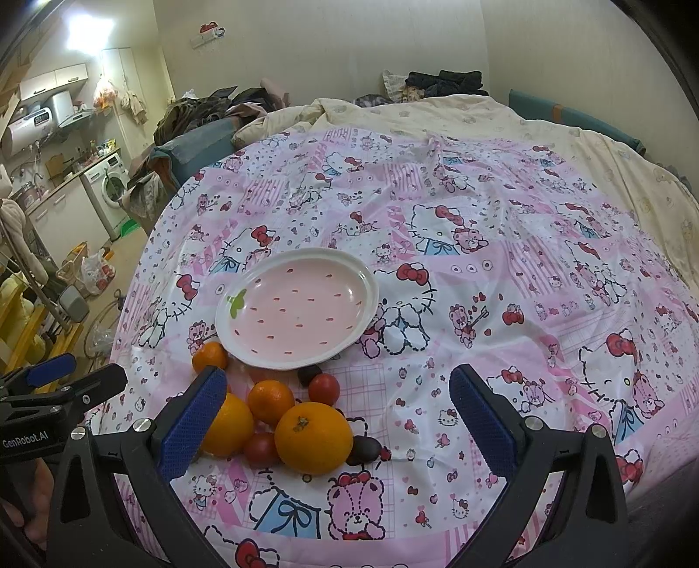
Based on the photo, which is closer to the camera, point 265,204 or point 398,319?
point 398,319

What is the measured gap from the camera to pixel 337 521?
0.478ft

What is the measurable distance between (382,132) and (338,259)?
2.142 ft

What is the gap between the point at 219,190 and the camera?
1.797 ft

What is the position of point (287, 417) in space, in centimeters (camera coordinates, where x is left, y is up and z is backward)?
(4.1, -9.9, -19.4)

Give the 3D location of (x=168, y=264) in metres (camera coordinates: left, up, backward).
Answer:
(0.309, 0.048, -0.419)

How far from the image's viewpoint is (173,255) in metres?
0.442

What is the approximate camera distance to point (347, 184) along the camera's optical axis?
550 mm

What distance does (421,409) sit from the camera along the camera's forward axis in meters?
0.212

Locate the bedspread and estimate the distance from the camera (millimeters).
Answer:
(480, 262), 321 millimeters

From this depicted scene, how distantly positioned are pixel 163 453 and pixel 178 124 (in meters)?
1.079

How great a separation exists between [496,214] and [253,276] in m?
0.385

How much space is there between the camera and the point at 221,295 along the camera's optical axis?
0.331 metres

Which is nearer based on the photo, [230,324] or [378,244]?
[230,324]

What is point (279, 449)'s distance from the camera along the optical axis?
18.0 centimetres

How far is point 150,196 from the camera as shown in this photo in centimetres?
69.9

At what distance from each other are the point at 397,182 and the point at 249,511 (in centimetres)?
56.5

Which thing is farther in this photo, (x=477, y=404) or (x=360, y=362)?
(x=360, y=362)
